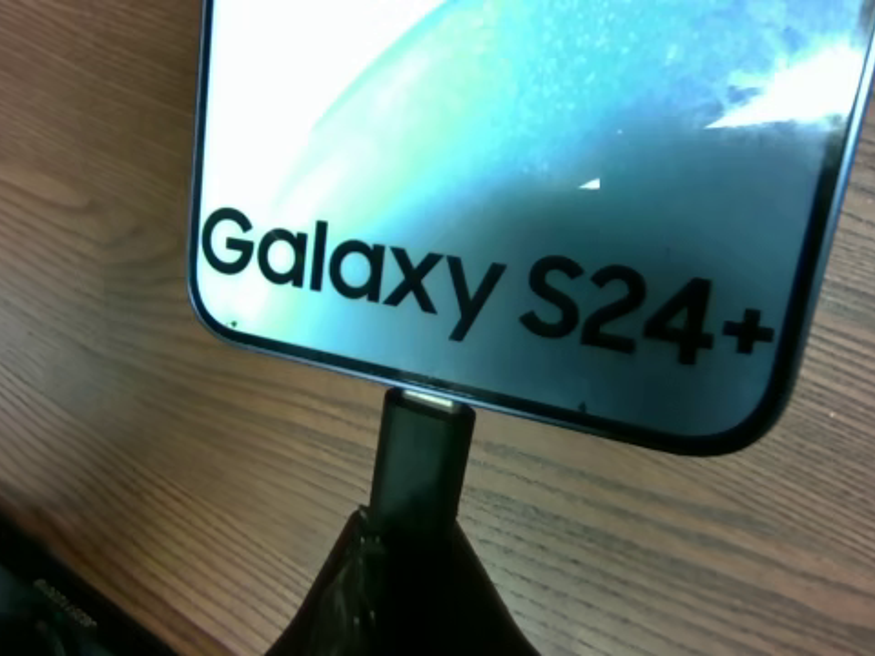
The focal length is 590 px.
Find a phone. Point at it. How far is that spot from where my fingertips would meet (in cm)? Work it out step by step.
Where the fingertips would meet: pixel (417, 542), depth ≈ 9.5 cm
Phone: pixel (520, 184), depth ≈ 7.1 cm
Ahead = object depth − fingertip depth = 7.1 − 9.5 = -2.4 cm
Right of the fingertips ≈ 1.2 cm
Down from the fingertips ≈ -5.2 cm
Straight-line distance = √(ahead² + right² + down²) = √((-2.4)² + 1.2² + (-5.2)²) = 5.9 cm
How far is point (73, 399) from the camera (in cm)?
34.3
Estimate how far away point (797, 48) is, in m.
0.062
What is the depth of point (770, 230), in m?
0.064
